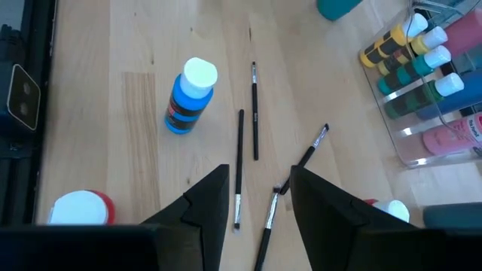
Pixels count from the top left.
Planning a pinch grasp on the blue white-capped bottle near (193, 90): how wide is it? 1.2 inches.
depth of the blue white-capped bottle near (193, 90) 7.6 inches.
